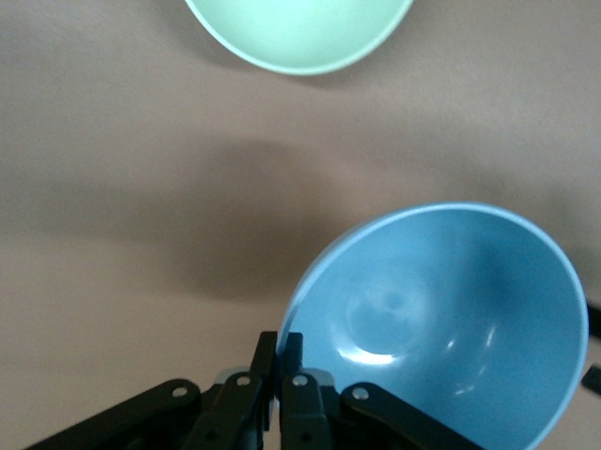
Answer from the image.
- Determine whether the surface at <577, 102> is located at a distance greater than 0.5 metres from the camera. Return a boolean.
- false
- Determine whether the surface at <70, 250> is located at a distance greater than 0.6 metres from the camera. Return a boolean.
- false
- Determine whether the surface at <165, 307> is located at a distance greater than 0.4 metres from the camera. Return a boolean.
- false
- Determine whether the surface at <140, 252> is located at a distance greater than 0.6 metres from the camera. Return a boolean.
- false
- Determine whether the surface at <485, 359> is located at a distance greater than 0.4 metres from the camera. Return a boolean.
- false
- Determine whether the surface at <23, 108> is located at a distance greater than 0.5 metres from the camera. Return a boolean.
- false
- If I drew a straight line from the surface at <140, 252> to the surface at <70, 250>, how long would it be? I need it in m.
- 0.053 metres
